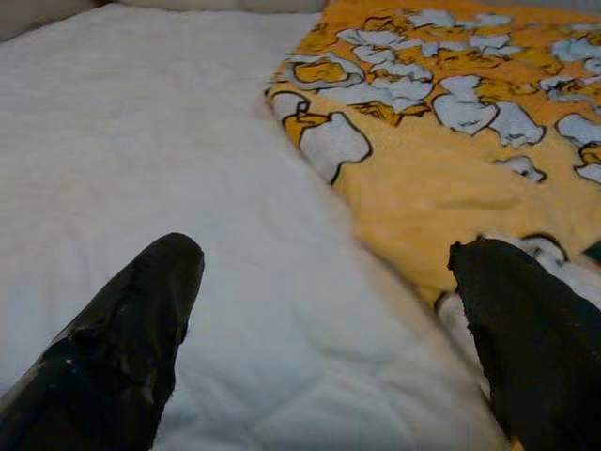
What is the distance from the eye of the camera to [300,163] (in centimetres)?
49.4

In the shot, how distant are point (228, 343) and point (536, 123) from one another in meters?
0.557

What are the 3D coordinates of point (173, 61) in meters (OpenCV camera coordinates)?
(-0.257, -0.332, 0.784)

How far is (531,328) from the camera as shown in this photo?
70 mm

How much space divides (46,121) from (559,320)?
0.677 m

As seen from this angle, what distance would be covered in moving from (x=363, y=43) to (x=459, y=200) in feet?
2.092

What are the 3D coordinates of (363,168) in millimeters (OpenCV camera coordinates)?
(73, -61, 425)

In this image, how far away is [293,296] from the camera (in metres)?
0.339

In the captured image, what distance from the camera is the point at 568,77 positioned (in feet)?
2.440

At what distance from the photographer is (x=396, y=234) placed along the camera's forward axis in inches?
14.00

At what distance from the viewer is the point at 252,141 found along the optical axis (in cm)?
53.8

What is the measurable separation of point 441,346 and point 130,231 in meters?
0.316

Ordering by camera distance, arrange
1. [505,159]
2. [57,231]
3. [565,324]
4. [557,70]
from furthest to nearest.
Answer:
[557,70], [505,159], [57,231], [565,324]

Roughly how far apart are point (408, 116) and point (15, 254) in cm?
53.2

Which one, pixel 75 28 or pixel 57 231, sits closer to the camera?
pixel 57 231

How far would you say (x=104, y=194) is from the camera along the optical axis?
1.446ft

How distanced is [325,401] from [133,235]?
9.73 inches

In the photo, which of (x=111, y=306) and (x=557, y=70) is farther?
(x=557, y=70)

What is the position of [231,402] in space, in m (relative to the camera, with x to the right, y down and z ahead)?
(-0.051, 0.138, 0.294)

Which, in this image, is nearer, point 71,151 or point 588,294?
point 588,294

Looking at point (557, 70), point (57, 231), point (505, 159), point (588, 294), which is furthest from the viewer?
point (557, 70)

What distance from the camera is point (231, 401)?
29.4 cm

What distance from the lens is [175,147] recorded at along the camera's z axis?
1.714 feet
